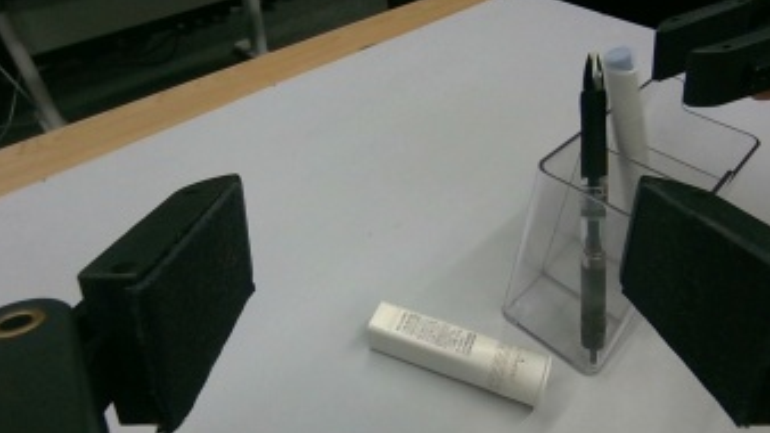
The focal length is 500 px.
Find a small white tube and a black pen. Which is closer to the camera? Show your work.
Small white tube: pixel (422, 340), depth ≈ 23.8 cm
Black pen: pixel (593, 99), depth ≈ 21.4 cm
Depths: 21.4 < 23.8
Closer: black pen
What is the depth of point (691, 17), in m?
0.210
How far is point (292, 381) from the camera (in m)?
0.243
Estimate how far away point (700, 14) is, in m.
0.208
